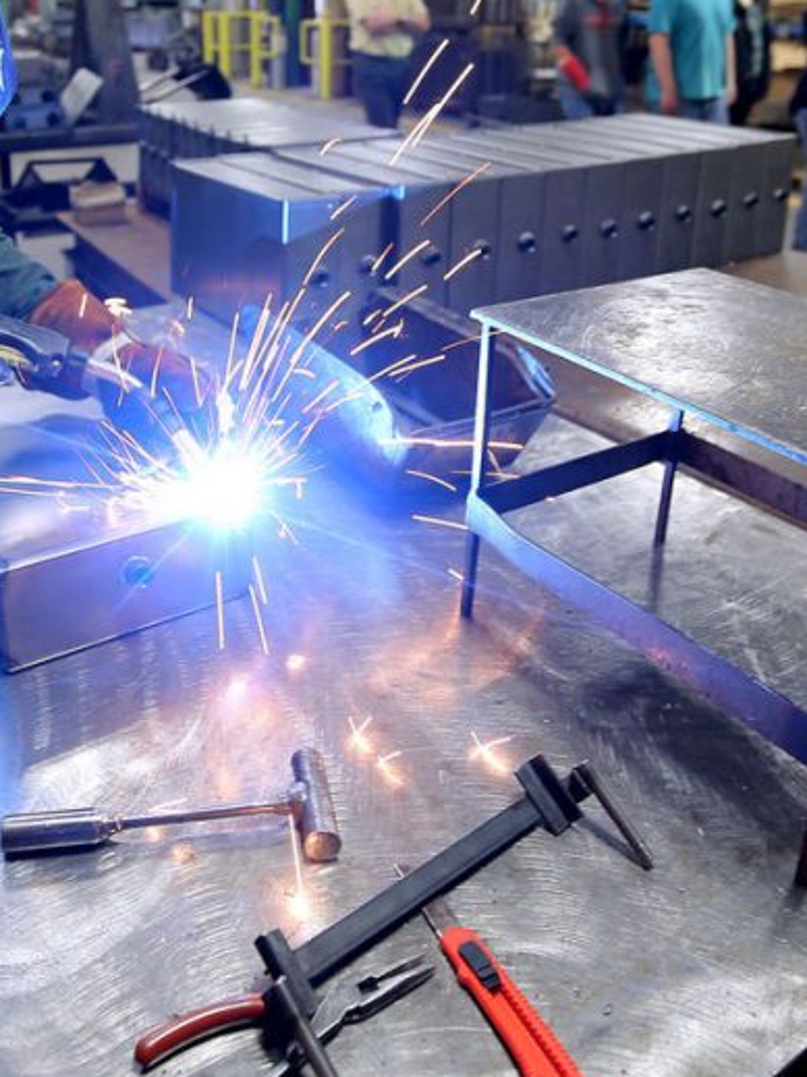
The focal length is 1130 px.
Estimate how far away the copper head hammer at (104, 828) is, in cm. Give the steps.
Edges: (1, 820), (337, 820)
True size parallel to the image plane: about 32.1 cm
Size in the image = 337 - 1 = 336 px
Depth = focal length * true size / size in the image = 1130 * 32.1 / 336 = 108.0 cm
